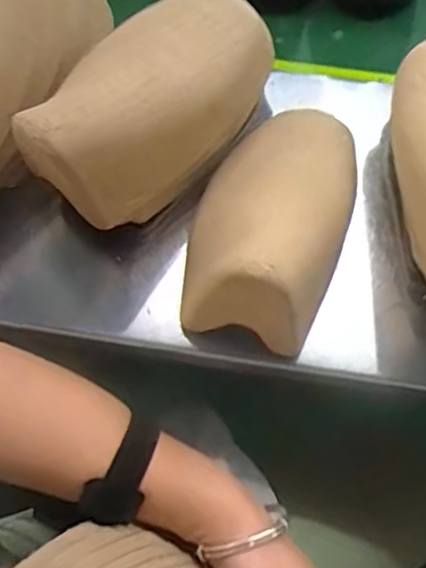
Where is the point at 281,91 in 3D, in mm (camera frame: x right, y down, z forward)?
(57, -160, 485)

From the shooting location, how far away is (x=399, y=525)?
58.5 cm

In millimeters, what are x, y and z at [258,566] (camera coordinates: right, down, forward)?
(28, 167, 381)

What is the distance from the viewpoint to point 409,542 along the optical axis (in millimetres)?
588

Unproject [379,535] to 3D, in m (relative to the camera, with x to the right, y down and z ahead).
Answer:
(0.156, 0.232, 0.582)

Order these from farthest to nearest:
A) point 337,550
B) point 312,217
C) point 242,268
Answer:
point 337,550
point 312,217
point 242,268

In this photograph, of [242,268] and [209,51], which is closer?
[242,268]

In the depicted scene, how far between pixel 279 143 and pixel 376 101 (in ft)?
0.477

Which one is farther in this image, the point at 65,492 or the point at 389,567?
the point at 389,567

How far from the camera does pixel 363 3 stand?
0.525 meters

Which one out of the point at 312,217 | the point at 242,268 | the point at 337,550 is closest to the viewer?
the point at 242,268

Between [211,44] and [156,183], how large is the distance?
0.095 m

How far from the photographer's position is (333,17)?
1.727ft

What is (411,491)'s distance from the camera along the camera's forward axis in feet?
1.902

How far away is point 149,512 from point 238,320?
0.132 metres

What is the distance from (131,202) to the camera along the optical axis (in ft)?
1.279

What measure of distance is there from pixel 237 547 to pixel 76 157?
9.94 inches

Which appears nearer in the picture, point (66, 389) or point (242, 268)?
point (242, 268)

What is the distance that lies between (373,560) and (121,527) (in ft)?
0.867

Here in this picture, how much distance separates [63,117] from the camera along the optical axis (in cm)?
33.0

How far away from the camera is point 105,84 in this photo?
345mm

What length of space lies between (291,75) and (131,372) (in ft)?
0.962

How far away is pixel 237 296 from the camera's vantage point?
0.345 metres
